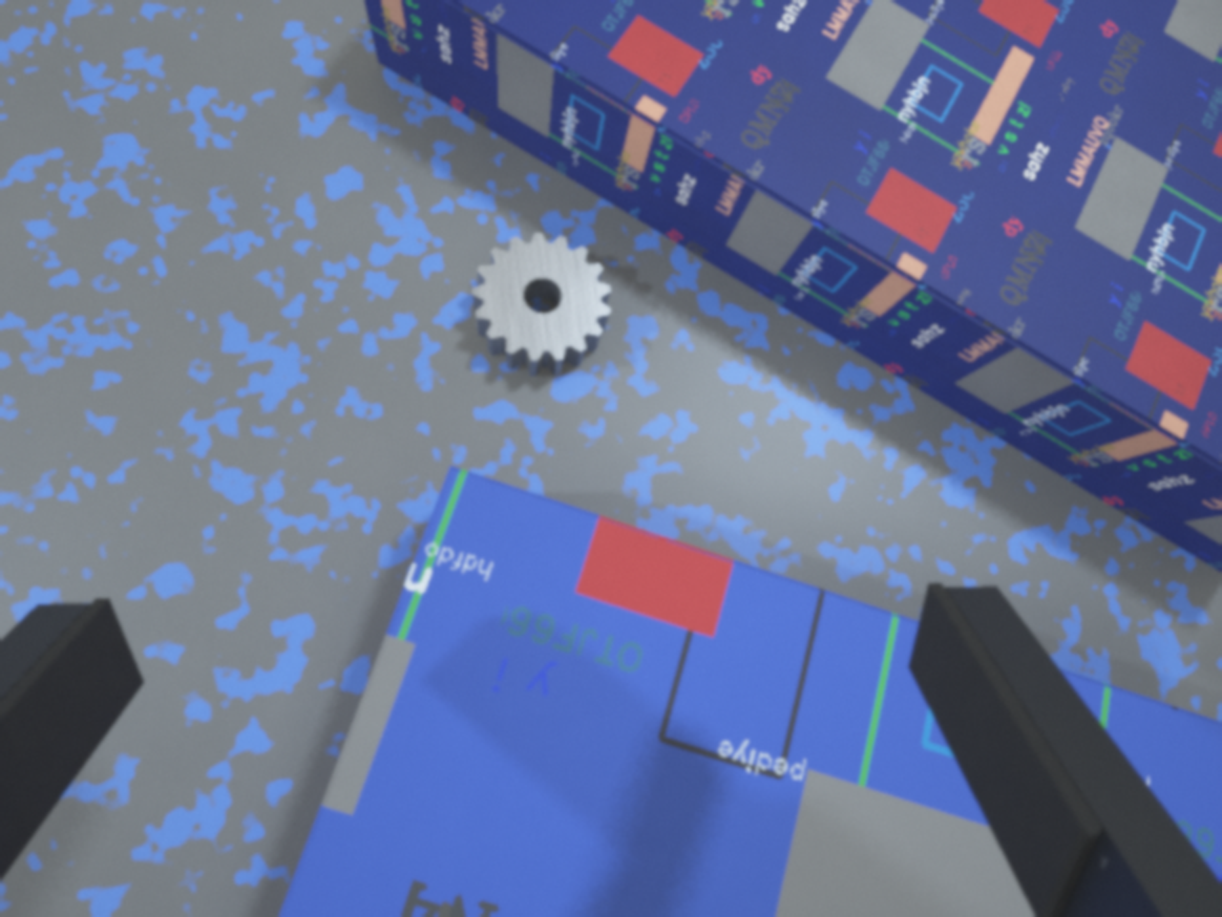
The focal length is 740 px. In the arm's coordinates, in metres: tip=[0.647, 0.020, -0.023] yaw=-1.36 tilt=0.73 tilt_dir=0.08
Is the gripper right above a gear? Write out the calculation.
Gear: pixel (550, 283)
Going straight down, the gripper lands at: (520, 632)
Offset right in the image ~ 0.006 m
Offset up in the image ~ 0.077 m
Image right, in the arm's axes = (cos(yaw), sin(yaw)) = (cos(-1.36), sin(-1.36)) = (0.209, -0.978)
Image up, in the arm's axes = (-sin(yaw), cos(yaw)) = (0.978, 0.209)
Move = offset right * image right + offset up * image up = 0.006 * (0.209, -0.978) + 0.077 * (0.978, 0.209) = (0.077, 0.010) m
New position = tip + move = (0.647, 0.020) + (0.077, 0.010) = (0.724, 0.030) m
Length of the move = sqrt(0.077**2 + 0.010**2) = 0.078 m
Lined up (within 0.02 m)? 0.078 >= 0.02, so no
